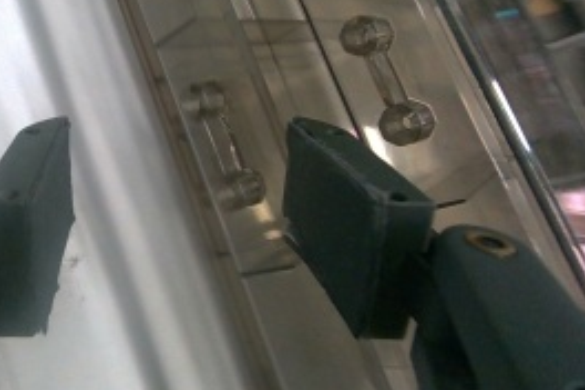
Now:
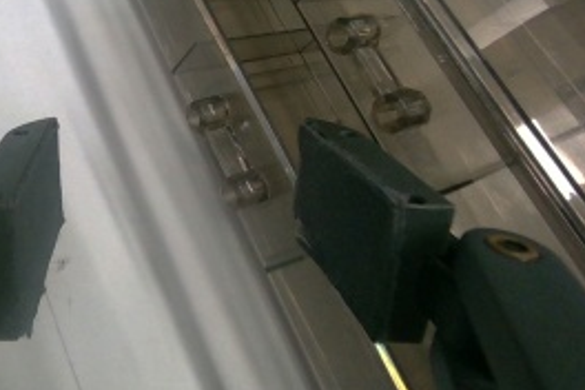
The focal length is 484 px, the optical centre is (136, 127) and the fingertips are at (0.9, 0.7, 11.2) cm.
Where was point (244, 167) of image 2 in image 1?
[238, 163]
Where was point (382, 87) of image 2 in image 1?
[393, 96]
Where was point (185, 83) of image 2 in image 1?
[173, 60]
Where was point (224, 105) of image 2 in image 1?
[222, 93]
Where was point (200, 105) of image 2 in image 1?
[199, 90]
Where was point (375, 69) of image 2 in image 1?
[388, 76]
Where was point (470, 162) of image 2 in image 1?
[467, 175]
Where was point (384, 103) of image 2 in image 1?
[394, 113]
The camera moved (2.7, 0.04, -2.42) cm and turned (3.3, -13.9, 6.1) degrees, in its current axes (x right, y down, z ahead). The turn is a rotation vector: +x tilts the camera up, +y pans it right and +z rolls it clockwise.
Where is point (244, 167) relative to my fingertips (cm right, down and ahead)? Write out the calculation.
In image 1: (238, 163)
Lens distortion: small
Corrected for the turn = (238, 163) rotated by (-3.3, 13.9, -6.1) degrees = (376, 177)
Parallax in x = 376 - 244 = 132 px
Pixels from centre = 376 - 136 = 240 px
Depth = (focal length * move right - pixels from centre * move ahead) / parallax = (484 * 2.7 - 240 * (-2.42)) / 132 = (1306.8 - (-580.8)) / 132 = 1887.6 / 132 = 14.3 cm
Right of the camera = (x - centre x) * depth / focal length = (244 - 136) * 14.3 / 484 = 3.2 cm
Down from the camera = (y - centre y) * depth / focal length = (167 - 127) * 14.3 / 484 = 1.2 cm
From the fingertips = (right, down, depth) - fingertips = (3.2, 1.2, 14.3) - (0.9, 0.7, 11.2) = (2.3, 0.5, 3.1) cm
Between the fingers? no
